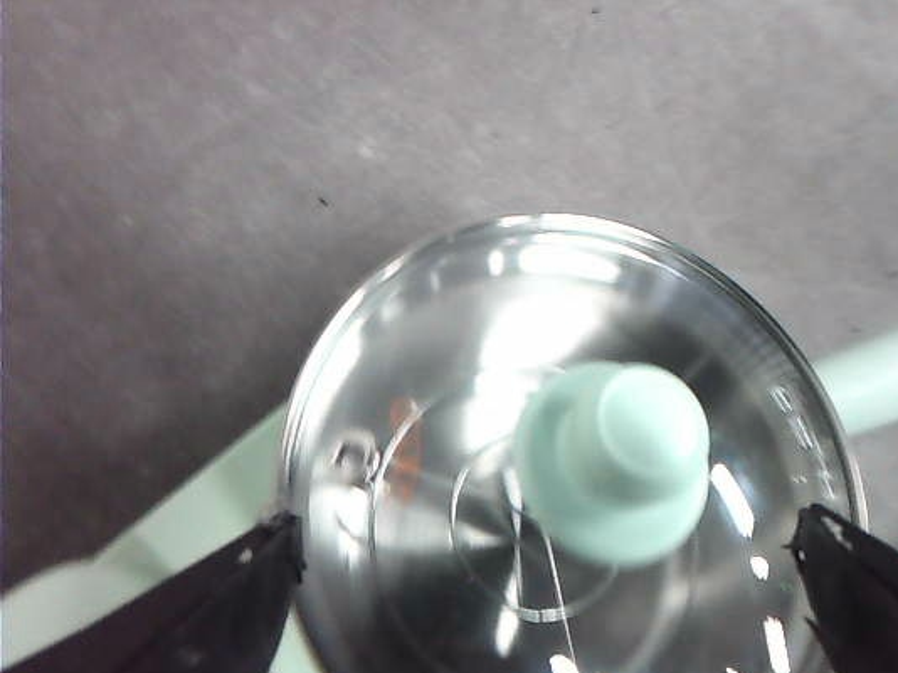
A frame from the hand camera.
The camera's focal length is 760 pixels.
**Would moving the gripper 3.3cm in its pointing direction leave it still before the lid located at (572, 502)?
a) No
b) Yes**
b

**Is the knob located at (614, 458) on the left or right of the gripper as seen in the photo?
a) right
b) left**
a

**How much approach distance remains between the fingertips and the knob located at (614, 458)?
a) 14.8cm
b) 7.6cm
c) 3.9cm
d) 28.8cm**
c

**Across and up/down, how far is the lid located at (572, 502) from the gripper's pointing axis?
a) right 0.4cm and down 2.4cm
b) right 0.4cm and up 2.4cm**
a

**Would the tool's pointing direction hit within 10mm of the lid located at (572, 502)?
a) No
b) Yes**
a

